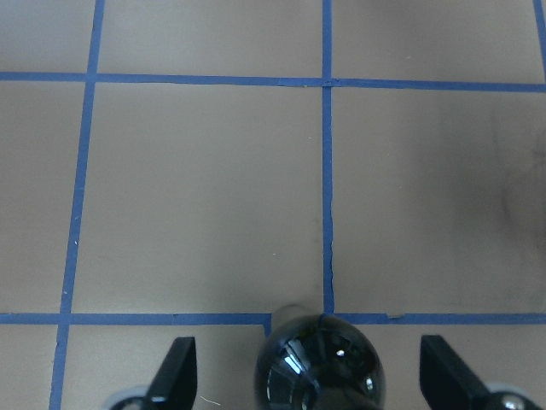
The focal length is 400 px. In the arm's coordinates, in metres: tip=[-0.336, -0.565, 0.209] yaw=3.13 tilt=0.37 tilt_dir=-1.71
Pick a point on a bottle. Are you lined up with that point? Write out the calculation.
Bottle: pixel (317, 363)
Going straight down, the gripper lands at: (295, 339)
Gap right in the picture: about 0.009 m
Gap up in the picture: about -0.011 m
Picture right, in the arm's axes = (cos(yaw), sin(yaw)) = (cos(3.13), sin(3.13)) = (-1.000, 0.012)
Picture up, in the arm's axes = (-sin(yaw), cos(yaw)) = (-0.012, -1.000)
Move = gap right * picture right + gap up * picture up = 0.009 * (-1.000, 0.012) + (-0.011) * (-0.012, -1.000) = (-0.009, 0.011) m
New position = tip + move = (-0.336, -0.565) + (-0.009, 0.011) = (-0.345, -0.554) m
Distance to move = sqrt((-0.009)^2 + 0.011^2) = 0.014 m
Lined up (within 0.02 m)? 0.014 < 0.02, so yes
